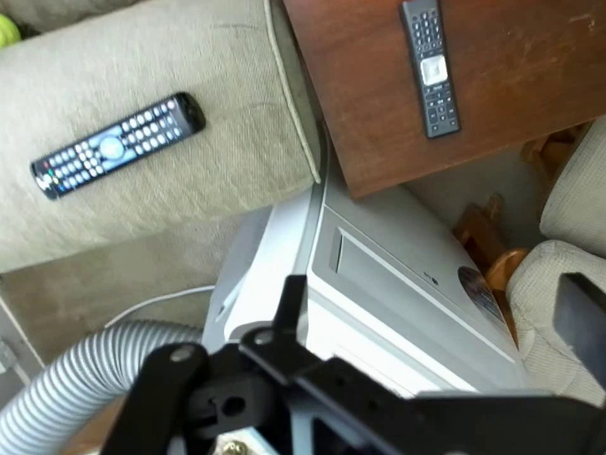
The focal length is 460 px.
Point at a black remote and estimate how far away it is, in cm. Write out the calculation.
Location: (423, 23)
Edges: (413, 70), (447, 63)
Apparent span = sqrt((447 - 413)^2 + (70 - 63)^2) = 35 px
Actual span ≈ 4.7 cm
Distance from the camera = focal length * actual span / apparent span = 460 * 4.7 / 35 = 61.8 cm
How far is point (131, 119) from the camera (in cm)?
51.2
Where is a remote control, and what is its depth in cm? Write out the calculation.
Location: (168, 121)
Edges: (37, 183), (198, 107)
Apparent span = sqrt((198 - 37)^2 + (183 - 107)^2) = 178 px
Actual span ≈ 20.3 cm
Distance from the camera = focal length * actual span / apparent span = 460 * 20.3 / 178 = 52.5 cm
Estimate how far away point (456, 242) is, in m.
1.123
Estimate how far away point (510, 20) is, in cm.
63.1
